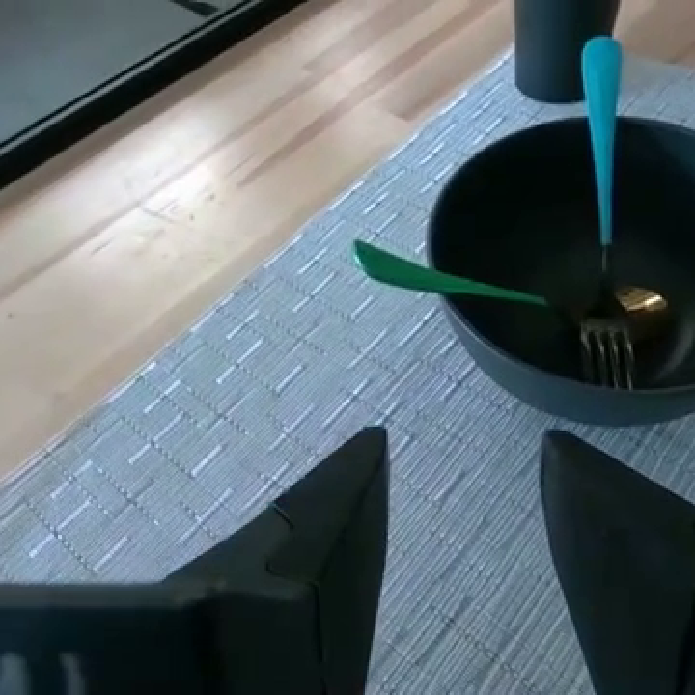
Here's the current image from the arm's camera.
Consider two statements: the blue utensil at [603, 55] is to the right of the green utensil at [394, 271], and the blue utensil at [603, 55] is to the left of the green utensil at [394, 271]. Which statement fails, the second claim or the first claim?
the second claim
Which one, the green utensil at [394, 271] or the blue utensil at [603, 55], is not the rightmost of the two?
the green utensil
